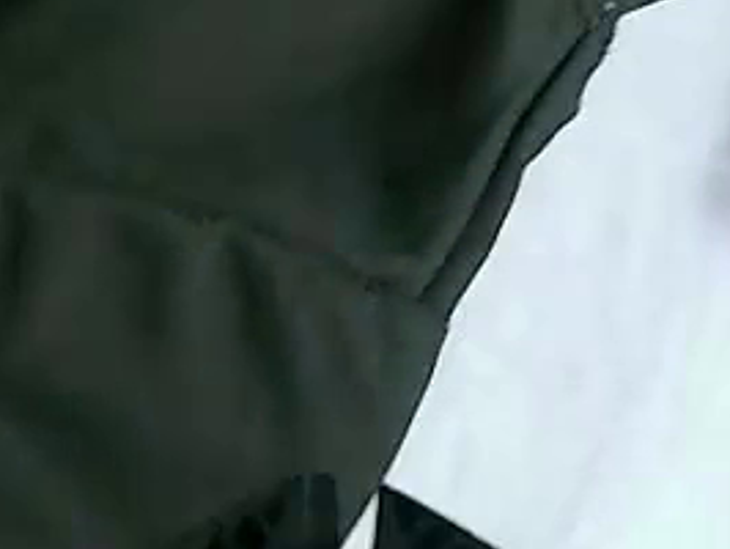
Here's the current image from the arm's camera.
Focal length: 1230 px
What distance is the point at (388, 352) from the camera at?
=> 0.223 m.
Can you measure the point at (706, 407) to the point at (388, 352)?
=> 0.064 m.
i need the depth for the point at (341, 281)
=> 0.221 m.
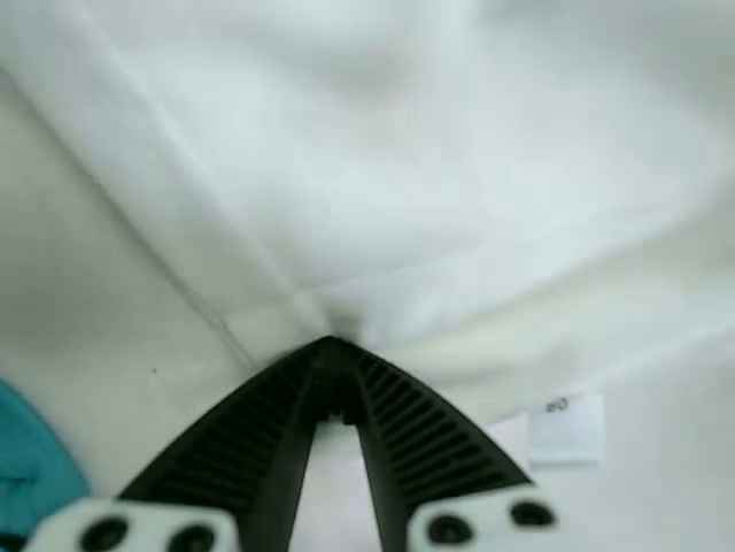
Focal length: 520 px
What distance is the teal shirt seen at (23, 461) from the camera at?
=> 0.124 m.
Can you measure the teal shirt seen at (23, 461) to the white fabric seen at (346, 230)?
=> 0.095 m.
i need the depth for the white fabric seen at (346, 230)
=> 0.130 m.
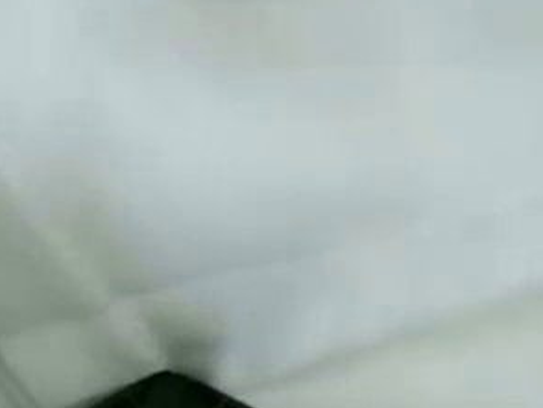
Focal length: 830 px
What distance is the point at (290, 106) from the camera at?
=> 0.108 m.
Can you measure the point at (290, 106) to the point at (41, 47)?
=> 0.032 m.
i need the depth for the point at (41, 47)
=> 0.098 m.
